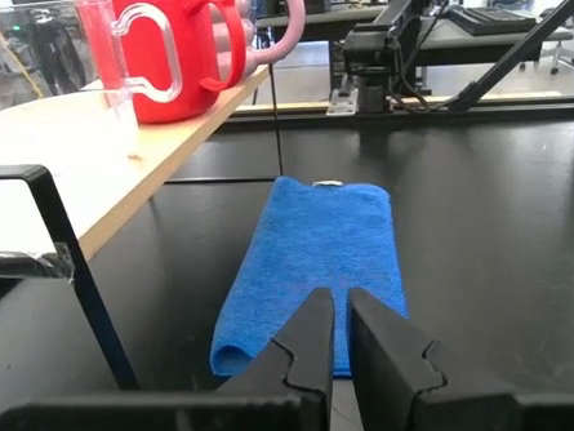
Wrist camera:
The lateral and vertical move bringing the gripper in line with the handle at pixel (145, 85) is 90 mm to the left and 55 mm up.
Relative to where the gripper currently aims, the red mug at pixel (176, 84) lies 75 mm to the left and 56 mm up.
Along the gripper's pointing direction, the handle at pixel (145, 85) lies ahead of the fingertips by 127 mm.
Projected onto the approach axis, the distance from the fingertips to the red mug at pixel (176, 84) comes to 131 mm.
